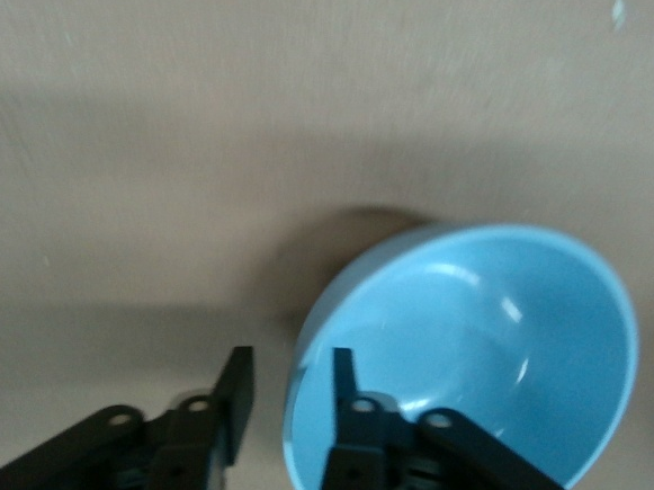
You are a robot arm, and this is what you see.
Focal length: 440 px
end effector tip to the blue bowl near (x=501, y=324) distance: 0.10 m
